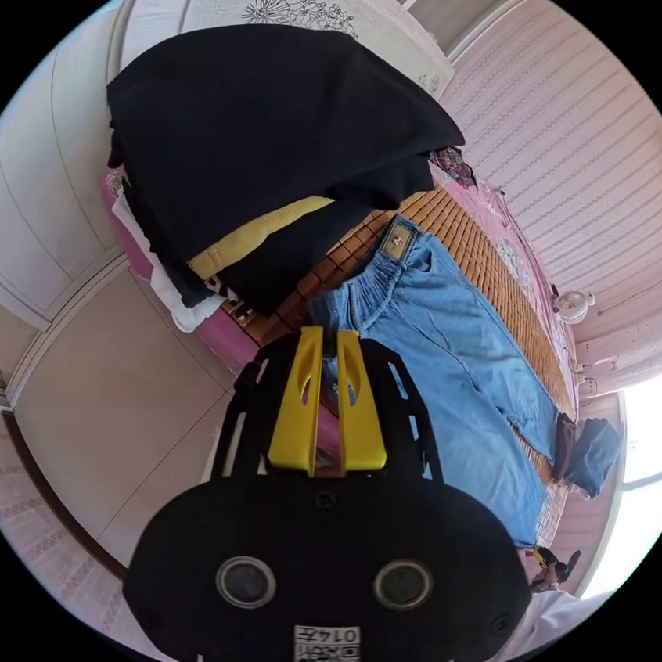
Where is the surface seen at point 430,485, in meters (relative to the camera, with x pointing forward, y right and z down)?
(0.048, 0.027, 0.043)

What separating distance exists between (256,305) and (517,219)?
2.345 m

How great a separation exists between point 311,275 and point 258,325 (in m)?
0.106

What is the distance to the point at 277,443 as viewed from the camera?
65 millimetres

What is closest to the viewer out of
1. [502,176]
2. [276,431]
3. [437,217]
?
[276,431]

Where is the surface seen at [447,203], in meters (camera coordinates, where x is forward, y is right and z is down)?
(0.690, 0.450, -0.488)

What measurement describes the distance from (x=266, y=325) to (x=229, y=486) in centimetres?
22.7

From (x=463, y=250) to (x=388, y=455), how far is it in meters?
0.732

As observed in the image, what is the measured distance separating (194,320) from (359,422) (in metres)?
0.238

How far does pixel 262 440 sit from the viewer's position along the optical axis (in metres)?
0.066

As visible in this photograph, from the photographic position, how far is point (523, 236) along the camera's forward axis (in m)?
1.270

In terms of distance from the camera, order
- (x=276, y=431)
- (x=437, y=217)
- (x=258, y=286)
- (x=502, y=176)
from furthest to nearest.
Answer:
(x=502, y=176)
(x=437, y=217)
(x=258, y=286)
(x=276, y=431)

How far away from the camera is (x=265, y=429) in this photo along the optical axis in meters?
0.069

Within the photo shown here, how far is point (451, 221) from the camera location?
636 millimetres

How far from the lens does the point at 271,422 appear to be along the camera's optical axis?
0.234 feet

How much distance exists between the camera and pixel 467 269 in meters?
0.560

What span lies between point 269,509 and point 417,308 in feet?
1.125

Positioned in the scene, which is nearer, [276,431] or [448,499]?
[448,499]

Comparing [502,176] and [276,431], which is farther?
[502,176]

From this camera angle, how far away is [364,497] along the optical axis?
4.7 centimetres

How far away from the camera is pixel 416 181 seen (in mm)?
198

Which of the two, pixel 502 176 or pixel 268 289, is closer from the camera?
pixel 268 289

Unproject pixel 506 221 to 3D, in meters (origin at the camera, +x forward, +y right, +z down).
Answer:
(1.149, 1.258, -0.781)
